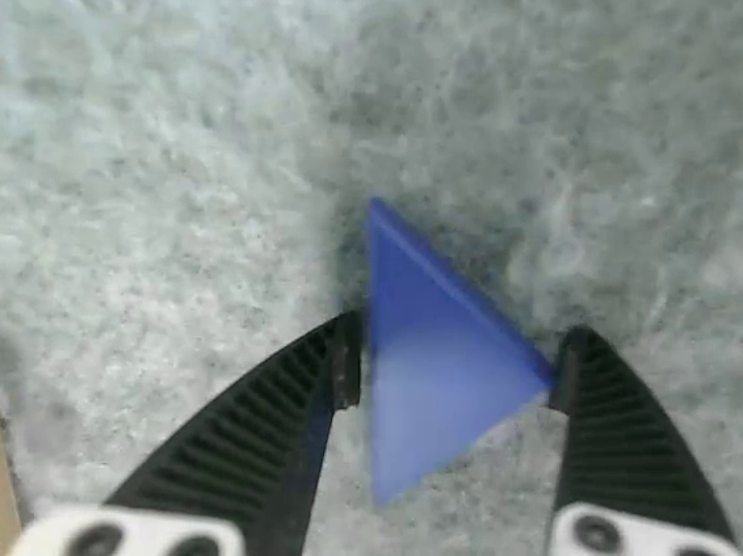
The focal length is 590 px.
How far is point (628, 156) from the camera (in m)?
0.104
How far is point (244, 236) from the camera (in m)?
0.113
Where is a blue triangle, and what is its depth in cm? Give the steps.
Pixel: (437, 352)
Opposite edges: (370, 350), (537, 349)
Span in pixels = √((537 − 370)² + (350 − 349)²) = 167 px
True span ≈ 3.3 cm
Distance = focal length × true span / span in pixels = 590 × 3.3 / 167 = 11.7 cm
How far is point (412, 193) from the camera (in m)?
0.108
